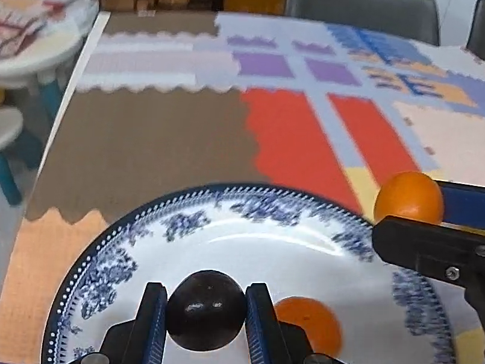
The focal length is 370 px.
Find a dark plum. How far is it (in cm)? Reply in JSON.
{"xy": [206, 317], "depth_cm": 10.8}
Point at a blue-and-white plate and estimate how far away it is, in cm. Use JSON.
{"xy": [113, 272], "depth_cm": 19.0}
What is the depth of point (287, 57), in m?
0.43
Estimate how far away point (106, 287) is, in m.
0.18
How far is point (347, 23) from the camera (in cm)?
58.9
